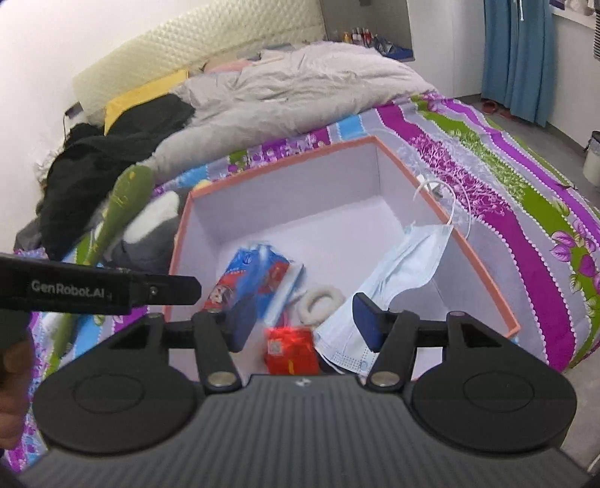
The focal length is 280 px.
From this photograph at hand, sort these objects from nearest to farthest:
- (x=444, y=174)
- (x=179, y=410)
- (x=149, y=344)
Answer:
(x=179, y=410), (x=149, y=344), (x=444, y=174)

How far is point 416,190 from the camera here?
1.021ft

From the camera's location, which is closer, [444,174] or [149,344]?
[149,344]

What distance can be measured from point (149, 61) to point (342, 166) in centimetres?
178.8

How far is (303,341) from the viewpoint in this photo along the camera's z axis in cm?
29.7

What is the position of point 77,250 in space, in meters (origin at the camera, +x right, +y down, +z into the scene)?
(-0.622, 0.049, 0.575)

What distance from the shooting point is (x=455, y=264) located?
9.92 inches

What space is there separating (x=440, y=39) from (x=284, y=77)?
1305 mm

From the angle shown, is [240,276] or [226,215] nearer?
[240,276]

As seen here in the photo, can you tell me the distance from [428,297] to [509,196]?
264 mm

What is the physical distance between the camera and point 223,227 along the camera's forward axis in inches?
18.10

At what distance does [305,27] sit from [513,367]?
2.045m

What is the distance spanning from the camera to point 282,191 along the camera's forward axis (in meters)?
0.438

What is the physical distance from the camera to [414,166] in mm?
501

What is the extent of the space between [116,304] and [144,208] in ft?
1.263

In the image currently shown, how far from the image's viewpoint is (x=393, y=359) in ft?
0.210

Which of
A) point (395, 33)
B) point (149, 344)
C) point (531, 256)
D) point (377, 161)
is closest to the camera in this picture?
point (149, 344)

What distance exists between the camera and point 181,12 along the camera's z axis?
1280mm

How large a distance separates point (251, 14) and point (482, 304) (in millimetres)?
1955

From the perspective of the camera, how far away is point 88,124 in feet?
4.704

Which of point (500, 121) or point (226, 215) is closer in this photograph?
point (226, 215)

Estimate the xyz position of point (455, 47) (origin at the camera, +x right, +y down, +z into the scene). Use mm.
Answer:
(1053, -1299, 1427)

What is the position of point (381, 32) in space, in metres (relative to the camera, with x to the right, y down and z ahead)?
(0.548, -1.427, 1.562)
